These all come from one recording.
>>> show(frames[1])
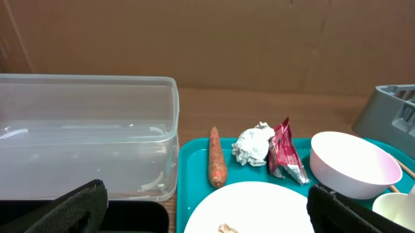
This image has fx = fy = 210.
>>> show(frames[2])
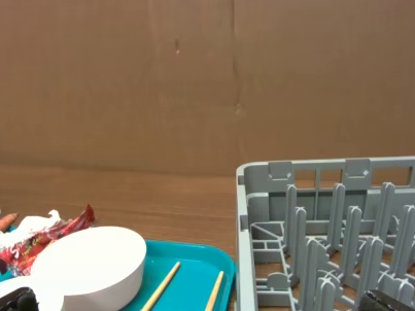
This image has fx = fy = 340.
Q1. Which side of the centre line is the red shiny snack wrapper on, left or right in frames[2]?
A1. left

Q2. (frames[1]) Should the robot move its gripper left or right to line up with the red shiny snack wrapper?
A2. right

